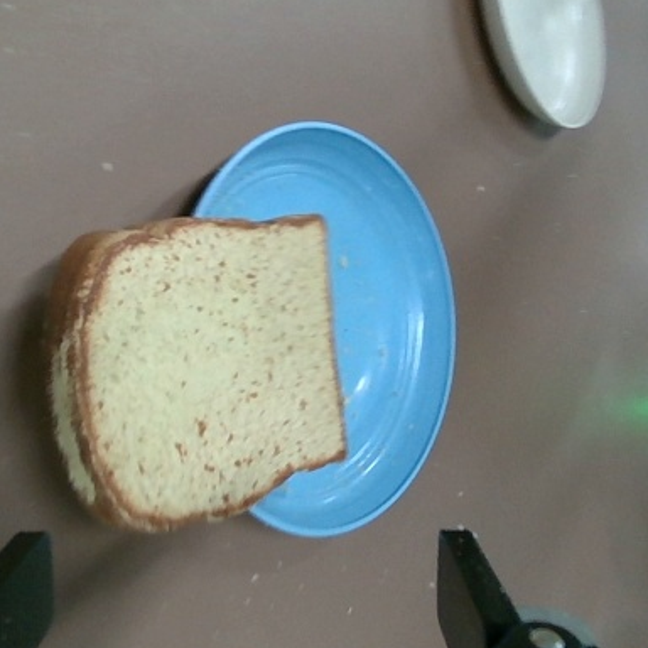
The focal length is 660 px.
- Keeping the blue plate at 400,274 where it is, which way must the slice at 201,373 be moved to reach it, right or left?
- right
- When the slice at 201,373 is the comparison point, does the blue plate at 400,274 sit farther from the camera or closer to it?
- farther
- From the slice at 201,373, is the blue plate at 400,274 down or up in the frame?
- up
